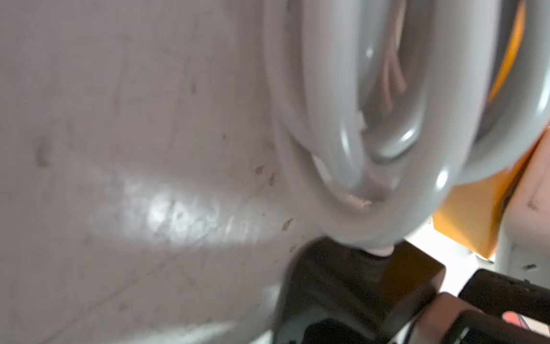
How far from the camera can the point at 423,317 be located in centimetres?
9.8

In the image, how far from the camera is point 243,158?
0.074 m

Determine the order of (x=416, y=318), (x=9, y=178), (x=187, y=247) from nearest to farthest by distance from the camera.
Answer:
(x=9, y=178) → (x=187, y=247) → (x=416, y=318)

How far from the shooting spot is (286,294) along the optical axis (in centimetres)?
9.6

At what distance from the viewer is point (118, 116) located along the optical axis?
0.189 ft

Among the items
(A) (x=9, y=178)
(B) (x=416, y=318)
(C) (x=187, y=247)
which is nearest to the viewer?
(A) (x=9, y=178)

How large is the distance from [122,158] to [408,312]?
8.4 centimetres

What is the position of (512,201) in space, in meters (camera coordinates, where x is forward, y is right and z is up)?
(0.107, 0.091, -0.010)

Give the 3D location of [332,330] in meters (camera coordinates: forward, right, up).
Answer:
(0.087, 0.016, -0.042)

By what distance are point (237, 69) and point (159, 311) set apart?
52 millimetres

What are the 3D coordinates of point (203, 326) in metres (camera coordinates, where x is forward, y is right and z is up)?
(0.087, -0.017, -0.037)

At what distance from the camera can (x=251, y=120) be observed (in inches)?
2.82

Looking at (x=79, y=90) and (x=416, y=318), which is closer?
(x=79, y=90)

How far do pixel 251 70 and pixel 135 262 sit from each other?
42 mm

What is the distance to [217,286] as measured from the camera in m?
0.084

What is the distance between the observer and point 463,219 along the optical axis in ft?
0.405

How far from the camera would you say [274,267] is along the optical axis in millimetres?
95

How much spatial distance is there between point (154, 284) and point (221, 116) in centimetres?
3.6

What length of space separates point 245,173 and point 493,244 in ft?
0.369

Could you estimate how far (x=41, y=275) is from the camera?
0.199ft

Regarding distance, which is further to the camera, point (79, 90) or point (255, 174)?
point (255, 174)

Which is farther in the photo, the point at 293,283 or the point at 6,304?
the point at 293,283
